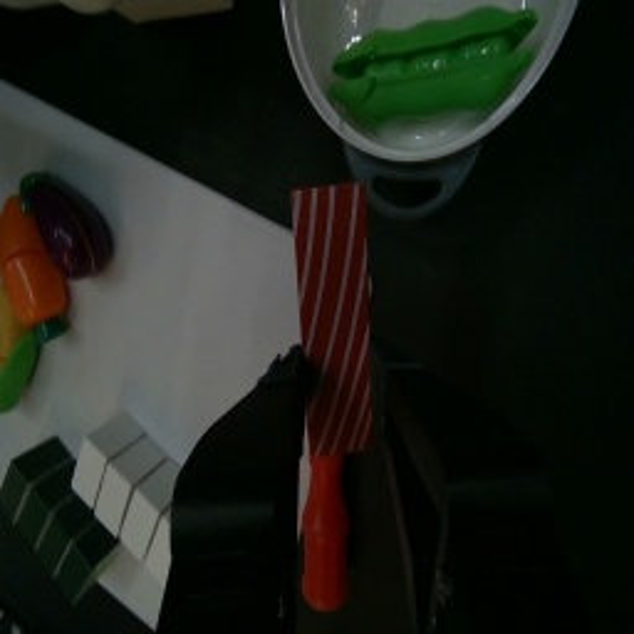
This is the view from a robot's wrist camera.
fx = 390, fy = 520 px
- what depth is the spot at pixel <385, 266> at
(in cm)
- 20.5 centimetres
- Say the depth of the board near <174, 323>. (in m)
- 0.256 metres
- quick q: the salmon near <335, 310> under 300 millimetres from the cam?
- yes
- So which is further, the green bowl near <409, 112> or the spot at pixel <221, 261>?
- the spot at pixel <221, 261>
